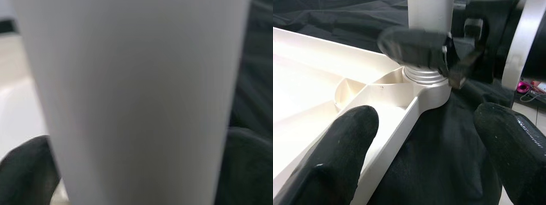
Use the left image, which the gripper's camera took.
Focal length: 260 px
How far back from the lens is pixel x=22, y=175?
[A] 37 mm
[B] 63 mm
[B] 63 mm
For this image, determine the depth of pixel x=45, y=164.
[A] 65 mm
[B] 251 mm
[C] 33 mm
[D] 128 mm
[A] 65 mm
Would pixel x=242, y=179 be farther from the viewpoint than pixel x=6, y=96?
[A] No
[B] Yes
[A] No
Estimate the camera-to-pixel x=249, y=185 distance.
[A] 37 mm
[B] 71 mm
[B] 71 mm
